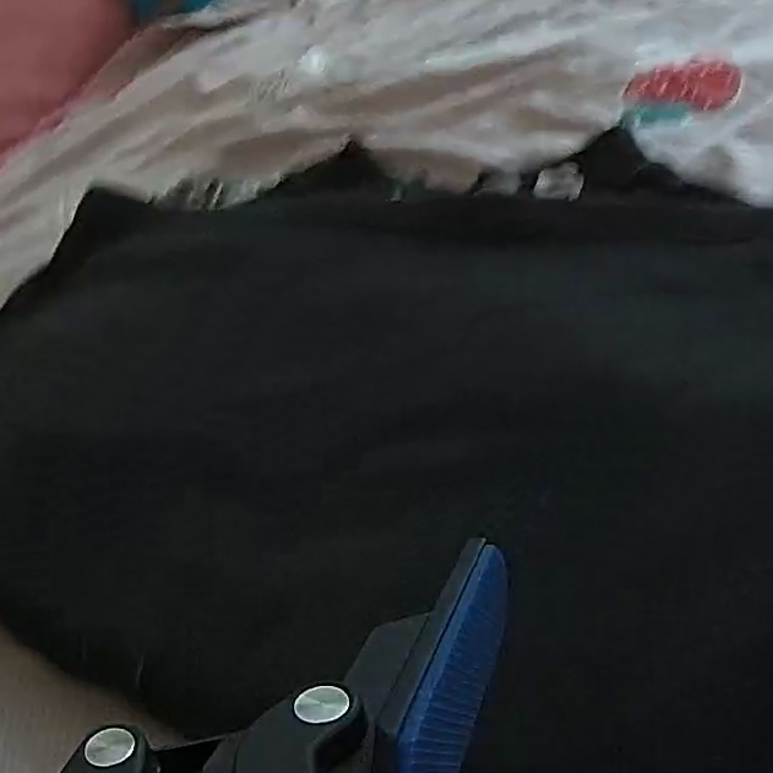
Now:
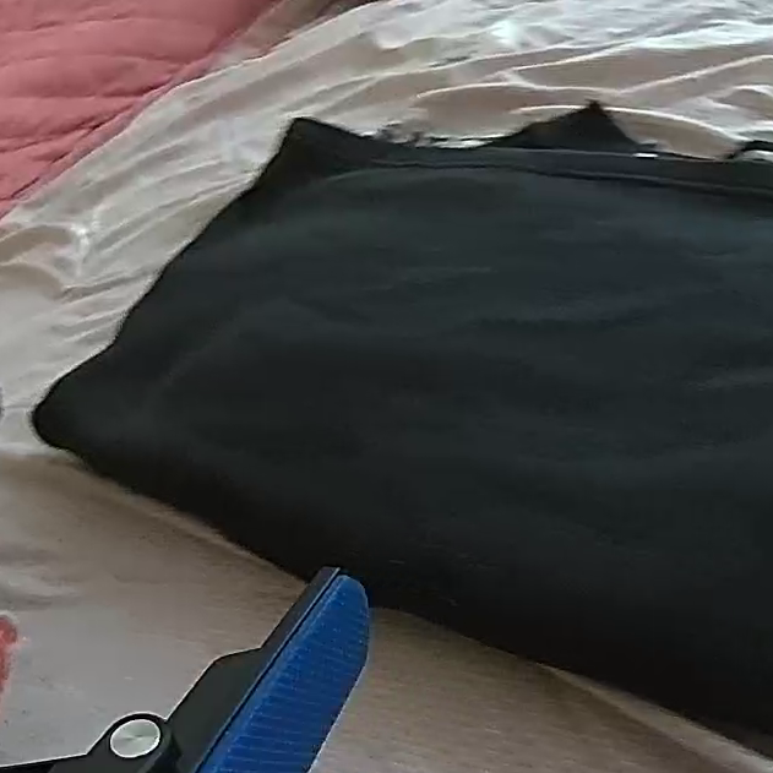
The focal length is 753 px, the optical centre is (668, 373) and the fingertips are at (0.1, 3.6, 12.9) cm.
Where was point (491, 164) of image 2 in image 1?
[244, 221]
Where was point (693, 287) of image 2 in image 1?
[399, 350]
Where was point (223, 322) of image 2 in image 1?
[4, 413]
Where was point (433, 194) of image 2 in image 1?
[188, 259]
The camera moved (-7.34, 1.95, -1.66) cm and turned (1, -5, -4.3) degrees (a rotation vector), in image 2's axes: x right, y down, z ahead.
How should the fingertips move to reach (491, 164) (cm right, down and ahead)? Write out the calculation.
In image 1: (244, 221)
Lens distortion: too large to triangulate
Depth ≈ 32.6 cm
Right of the camera ≈ -8.0 cm
Down from the camera ≈ -9.5 cm
Offset = (right, down, depth) − fingertips = (-8.0, -9.5, 32.6) − (0.1, 3.6, 12.9) = (-8.1, -13.1, 19.7) cm
Would closing now pinch that exact spot? no
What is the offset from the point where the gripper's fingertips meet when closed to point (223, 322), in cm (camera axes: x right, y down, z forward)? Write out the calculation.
In image 1: (4, 413)
Lens distortion: too large to triangulate
Depth ≈ 24.6 cm
Right of the camera ≈ -16.7 cm
Down from the camera ≈ -1.9 cm
Offset = (right, down, depth) − fingertips = (-16.7, -1.9, 24.6) − (0.1, 3.6, 12.9) = (-16.8, -5.5, 11.7) cm
Would closing now pinch that exact spot? no
